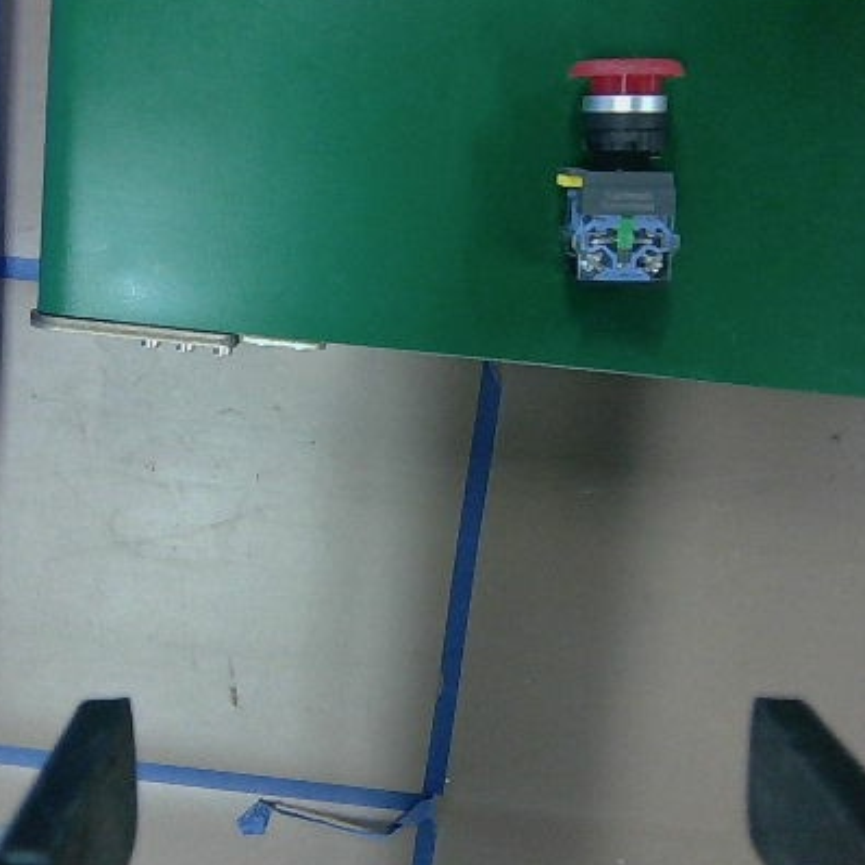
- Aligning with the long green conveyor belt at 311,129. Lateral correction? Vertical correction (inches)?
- Move the gripper 1.5 inches to the left and 4.6 inches up.
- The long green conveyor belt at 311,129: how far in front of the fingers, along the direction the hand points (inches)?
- Approximately 9.1 inches.
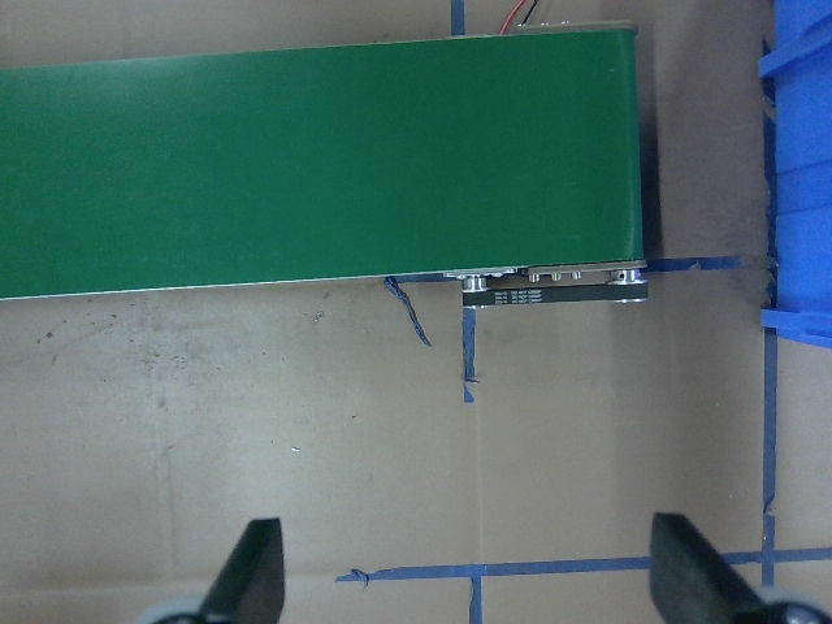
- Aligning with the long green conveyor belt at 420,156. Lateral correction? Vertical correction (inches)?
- Move the gripper 0.5 inches to the left and 5.2 inches up.
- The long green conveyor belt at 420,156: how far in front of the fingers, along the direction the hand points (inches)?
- Approximately 9.9 inches.
